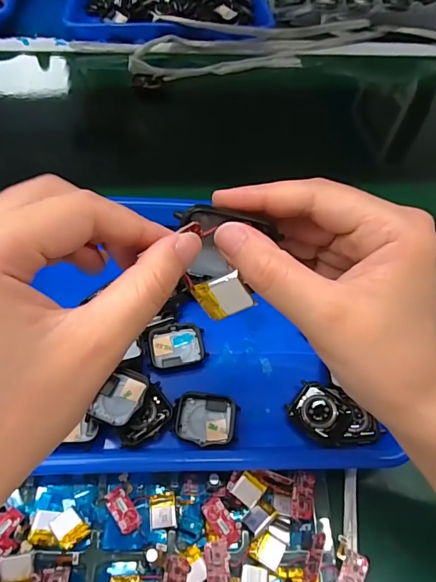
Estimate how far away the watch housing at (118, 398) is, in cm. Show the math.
Endpoints: (136, 372), (105, 423)
Real span ≈ 4.3 cm
Apparent span = √((136 − 105)² + (423 − 372)²) = 60 px
Focal length ≈ 430 px
Distance = focal length × real span ÷ apparent span = 430 × 4.3 ÷ 60 = 30.8 cm
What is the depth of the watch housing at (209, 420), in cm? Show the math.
Endpoints: (175, 420), (235, 420)
Real span ≈ 4.4 cm
Apparent span = 235 − 175 = 60 px
Distance = focal length × real span ÷ apparent span = 430 × 4.4 ÷ 60 = 31.5 cm
